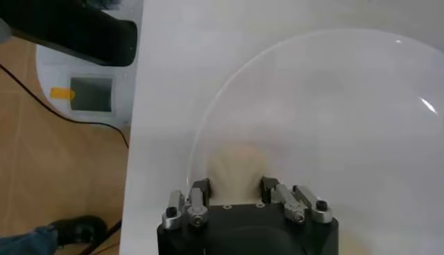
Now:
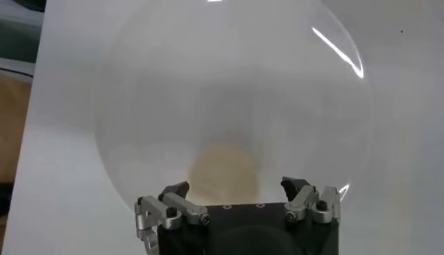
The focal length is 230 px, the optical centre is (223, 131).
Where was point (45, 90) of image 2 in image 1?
[138, 177]
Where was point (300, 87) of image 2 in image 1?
[408, 153]
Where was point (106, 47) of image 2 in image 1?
[190, 129]
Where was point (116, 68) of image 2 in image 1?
[203, 151]
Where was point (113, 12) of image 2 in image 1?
[194, 93]
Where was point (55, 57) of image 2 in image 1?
[145, 144]
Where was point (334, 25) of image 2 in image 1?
out of view
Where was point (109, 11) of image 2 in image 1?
[191, 92]
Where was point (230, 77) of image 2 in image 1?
[323, 149]
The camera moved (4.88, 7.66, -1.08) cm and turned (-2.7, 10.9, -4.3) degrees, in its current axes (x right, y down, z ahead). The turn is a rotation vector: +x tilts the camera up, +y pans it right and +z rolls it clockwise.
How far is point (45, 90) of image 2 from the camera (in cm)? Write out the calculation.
Same point in image 1: (138, 177)
Lens distortion: small
Without the rotation = (138, 177) rotated by (2.7, -10.9, 4.3) degrees = (82, 161)
Shift in y = 161 − 90 = 71 px
Pixels from centre = 161 − 131 = 30 px
Depth = (focal length × move down − pixels from centre × move ahead) / shift = (230 × 7.66 − 30 × (-1.08)) / 71 = (1761.8 − (-32.4)) / 71 = 1794.2 / 71 = 25.3 cm
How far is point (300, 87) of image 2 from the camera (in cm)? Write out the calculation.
Same point in image 1: (408, 153)
Lens distortion: small
Without the rotation = (408, 153) rotated by (2.7, -10.9, 4.3) degrees = (343, 151)
Shift in y = 151 − 87 = 64 px
Pixels from centre = 151 − 131 = 20 px
Depth = (focal length × move down − pixels from centre × move ahead) / shift = (230 × 7.66 − 20 × (-1.08)) / 64 = (1761.8 − (-21.6)) / 64 = 1783.4 / 64 = 27.9 cm
